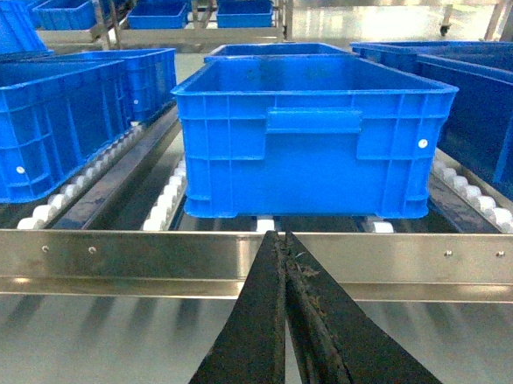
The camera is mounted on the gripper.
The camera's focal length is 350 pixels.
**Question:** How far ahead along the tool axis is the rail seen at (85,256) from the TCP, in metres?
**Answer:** 0.234

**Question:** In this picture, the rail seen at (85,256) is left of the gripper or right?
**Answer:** left

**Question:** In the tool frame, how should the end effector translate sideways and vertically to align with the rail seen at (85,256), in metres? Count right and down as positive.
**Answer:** [-0.196, 0.216]

